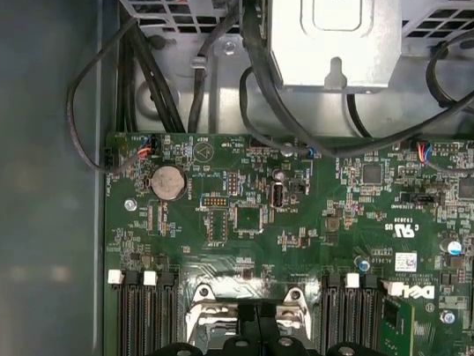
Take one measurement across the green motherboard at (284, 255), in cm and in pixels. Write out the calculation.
Actual span: about 22.5 cm
Edge pixels: (105, 250), (473, 262)
Span in pixels = sqrt((473 - 105)^2 + (262 - 250)^2) = 368 px
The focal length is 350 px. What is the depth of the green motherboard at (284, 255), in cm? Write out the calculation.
Depth = focal length * actual span / span in pixels = 350 * 22.5 / 368 = 21.4 cm
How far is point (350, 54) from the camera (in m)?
0.13
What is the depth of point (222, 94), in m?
0.23
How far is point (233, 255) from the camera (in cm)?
21.3
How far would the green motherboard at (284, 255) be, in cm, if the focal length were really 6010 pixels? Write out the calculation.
Depth = focal length * actual span / span in pixels = 6010 * 22.5 / 368 = 367.5 cm
